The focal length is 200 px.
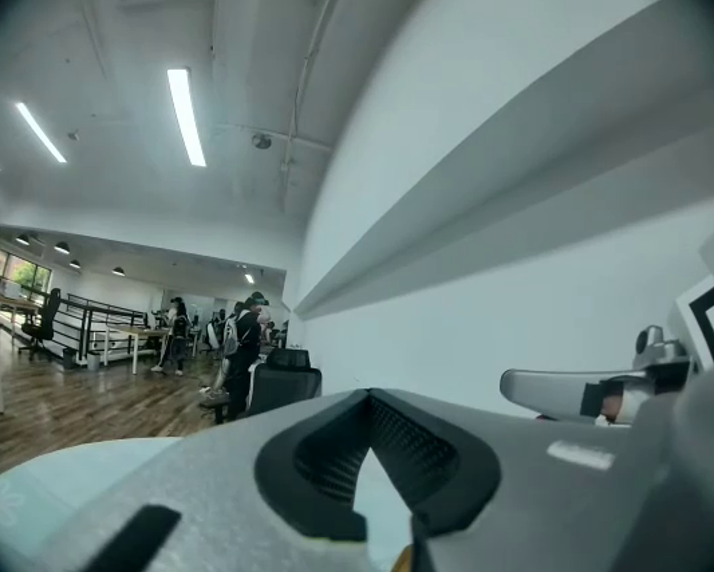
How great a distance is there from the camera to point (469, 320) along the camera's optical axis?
1.287ft

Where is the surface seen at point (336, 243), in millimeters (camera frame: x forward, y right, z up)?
(901, -91, 194)

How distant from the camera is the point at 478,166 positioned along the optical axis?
0.298 m

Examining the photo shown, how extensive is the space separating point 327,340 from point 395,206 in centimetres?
118.8

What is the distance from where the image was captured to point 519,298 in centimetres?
29.7

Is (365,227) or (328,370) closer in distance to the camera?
(365,227)

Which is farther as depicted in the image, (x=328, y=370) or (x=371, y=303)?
(x=328, y=370)

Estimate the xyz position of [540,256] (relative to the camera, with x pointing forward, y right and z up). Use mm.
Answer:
(267, 306, 52)

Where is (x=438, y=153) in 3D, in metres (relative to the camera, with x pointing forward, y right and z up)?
(0.309, 0.143, 0.237)

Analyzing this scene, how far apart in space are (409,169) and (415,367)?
0.499 meters

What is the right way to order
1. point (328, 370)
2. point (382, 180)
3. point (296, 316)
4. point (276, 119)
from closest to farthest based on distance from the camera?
point (382, 180) → point (328, 370) → point (276, 119) → point (296, 316)

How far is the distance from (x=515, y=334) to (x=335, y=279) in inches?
35.46

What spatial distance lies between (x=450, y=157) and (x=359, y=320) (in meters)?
0.768

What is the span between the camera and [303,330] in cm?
268.3

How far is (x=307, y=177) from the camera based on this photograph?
8.018 ft

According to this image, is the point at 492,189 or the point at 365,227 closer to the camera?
the point at 492,189

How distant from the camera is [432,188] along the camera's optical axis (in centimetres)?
37.3

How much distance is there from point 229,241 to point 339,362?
286.3cm

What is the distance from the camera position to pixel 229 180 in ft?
8.368

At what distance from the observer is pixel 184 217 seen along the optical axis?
8.640 feet

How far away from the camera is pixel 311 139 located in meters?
1.855

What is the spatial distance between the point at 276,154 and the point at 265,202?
123.4 cm

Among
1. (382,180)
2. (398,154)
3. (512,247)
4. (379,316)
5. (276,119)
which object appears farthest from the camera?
(276,119)
